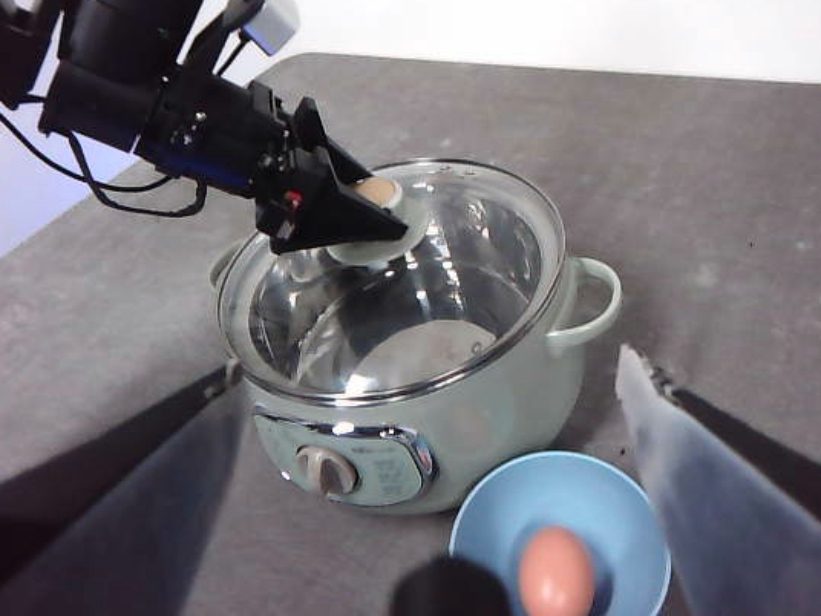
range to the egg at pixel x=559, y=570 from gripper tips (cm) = 30.1
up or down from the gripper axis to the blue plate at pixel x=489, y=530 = down
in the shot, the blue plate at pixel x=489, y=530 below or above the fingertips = below
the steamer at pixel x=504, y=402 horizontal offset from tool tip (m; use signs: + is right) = +0.039
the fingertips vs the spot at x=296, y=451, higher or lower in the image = higher
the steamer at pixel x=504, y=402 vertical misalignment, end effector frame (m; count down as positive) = +0.159
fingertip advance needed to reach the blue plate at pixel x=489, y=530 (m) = 0.210
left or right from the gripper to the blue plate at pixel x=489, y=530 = right
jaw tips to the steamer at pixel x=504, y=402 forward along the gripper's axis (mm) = 228
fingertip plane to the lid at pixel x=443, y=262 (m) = 0.380
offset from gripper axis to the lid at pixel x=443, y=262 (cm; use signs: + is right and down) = +0.4, +13.4
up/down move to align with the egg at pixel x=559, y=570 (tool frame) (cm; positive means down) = +23.4
